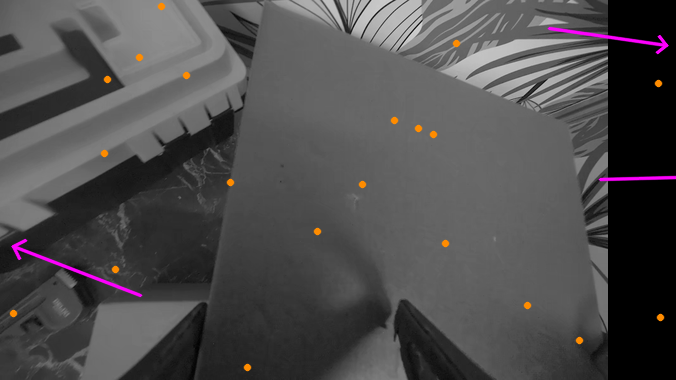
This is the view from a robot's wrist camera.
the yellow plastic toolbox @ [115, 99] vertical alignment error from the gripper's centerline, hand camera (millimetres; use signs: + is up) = 71
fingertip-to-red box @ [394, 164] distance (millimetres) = 89
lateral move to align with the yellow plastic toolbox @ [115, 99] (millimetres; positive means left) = 153
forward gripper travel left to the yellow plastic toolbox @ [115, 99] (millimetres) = 123
